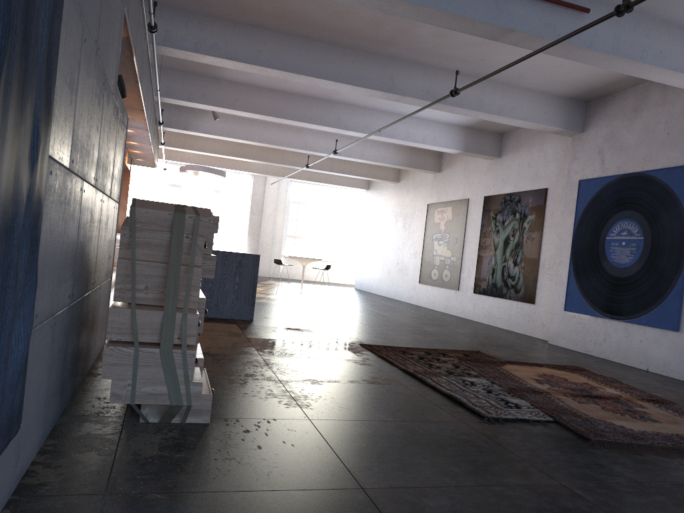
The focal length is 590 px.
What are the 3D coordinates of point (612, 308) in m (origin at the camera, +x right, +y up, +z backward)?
(3.53, -0.56, -8.52)

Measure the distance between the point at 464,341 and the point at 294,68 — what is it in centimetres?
459

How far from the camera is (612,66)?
652 centimetres

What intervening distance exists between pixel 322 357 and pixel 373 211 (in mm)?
13977

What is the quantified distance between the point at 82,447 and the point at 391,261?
49.5ft

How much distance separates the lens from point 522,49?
763 cm

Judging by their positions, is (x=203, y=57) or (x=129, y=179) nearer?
(x=203, y=57)

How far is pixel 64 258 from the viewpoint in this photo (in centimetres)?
293

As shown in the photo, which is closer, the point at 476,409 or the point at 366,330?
the point at 476,409

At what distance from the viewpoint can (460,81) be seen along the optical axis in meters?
8.83

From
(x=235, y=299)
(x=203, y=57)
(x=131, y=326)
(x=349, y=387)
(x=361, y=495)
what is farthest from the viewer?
(x=235, y=299)

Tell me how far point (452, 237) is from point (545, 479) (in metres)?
11.1

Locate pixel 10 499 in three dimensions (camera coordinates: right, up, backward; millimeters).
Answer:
(-1361, -880, -2257)

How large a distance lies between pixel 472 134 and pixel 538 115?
2.92 metres

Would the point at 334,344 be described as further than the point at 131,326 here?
Yes

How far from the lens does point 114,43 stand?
157 inches

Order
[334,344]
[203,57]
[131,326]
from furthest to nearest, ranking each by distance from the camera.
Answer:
[203,57] → [334,344] → [131,326]

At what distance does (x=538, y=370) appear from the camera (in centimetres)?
665

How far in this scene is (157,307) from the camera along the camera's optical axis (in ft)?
11.1

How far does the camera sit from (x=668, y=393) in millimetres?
6217

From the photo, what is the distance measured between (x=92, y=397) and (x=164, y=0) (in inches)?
216

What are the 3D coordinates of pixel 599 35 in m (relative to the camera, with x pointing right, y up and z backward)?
(2.41, 2.43, -6.14)

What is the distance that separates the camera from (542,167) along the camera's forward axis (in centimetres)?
1091
